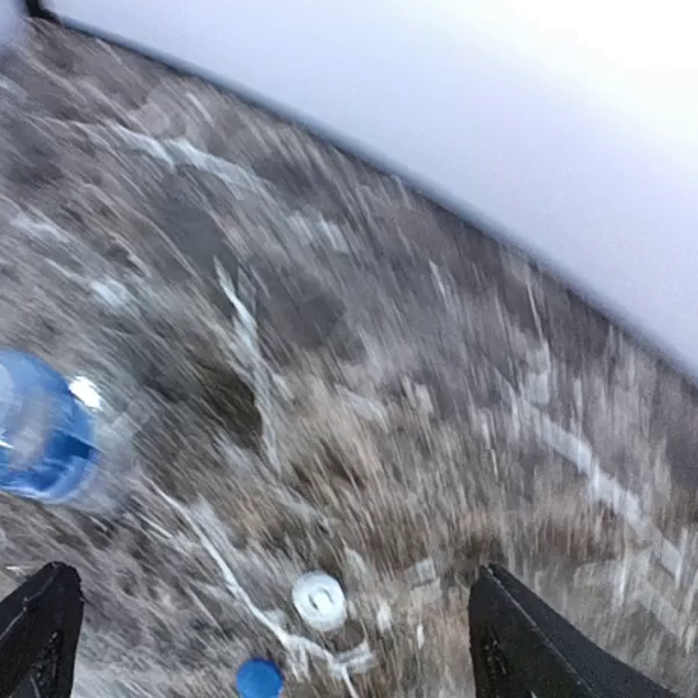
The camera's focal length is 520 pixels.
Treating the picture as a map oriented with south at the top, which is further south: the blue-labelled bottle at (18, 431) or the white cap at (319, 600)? The blue-labelled bottle.
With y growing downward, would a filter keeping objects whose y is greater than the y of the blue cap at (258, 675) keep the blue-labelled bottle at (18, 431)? No.
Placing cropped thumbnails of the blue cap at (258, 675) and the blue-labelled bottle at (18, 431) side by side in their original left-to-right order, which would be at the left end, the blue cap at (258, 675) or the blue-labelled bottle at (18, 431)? The blue-labelled bottle.
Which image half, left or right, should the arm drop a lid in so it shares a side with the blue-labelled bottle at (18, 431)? Left.
